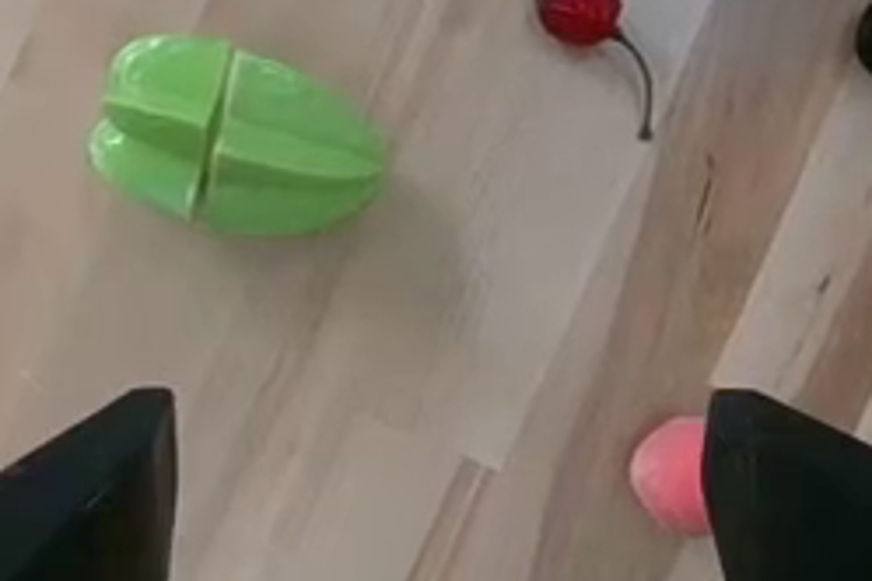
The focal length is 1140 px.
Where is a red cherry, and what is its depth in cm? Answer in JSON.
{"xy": [576, 1], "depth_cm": 31.6}
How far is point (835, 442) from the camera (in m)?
0.09
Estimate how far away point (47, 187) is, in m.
0.33
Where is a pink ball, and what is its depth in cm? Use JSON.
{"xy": [670, 456], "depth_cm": 30.7}
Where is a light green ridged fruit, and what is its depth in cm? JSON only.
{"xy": [232, 141], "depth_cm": 29.0}
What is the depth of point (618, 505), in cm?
32.4
